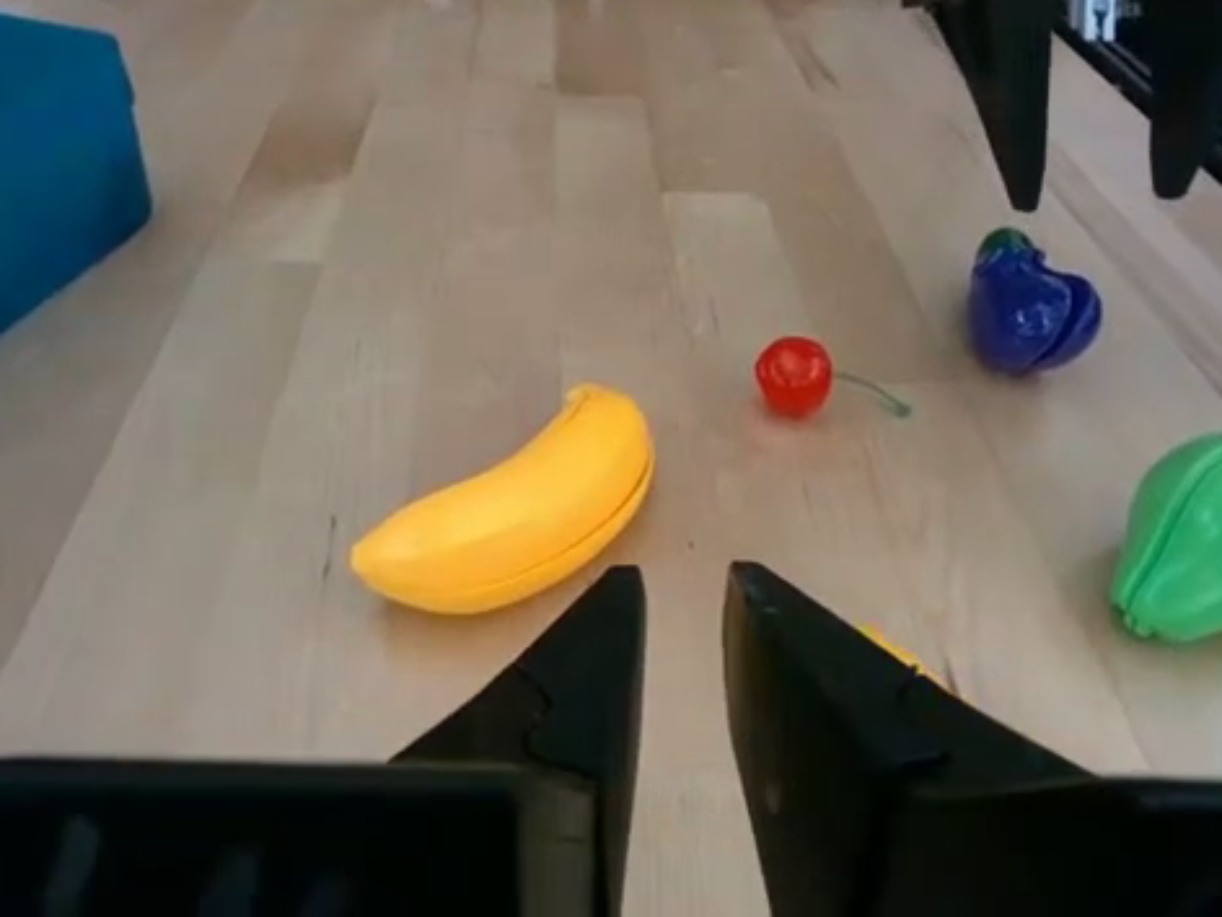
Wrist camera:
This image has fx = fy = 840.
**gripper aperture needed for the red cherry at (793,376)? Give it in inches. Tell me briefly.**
A gripper closing on the red cherry at (793,376) needs an opening of about 0.9 inches.

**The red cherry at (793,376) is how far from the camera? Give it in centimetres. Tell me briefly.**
From the viewpoint of this photo, the red cherry at (793,376) is 26.8 centimetres away.

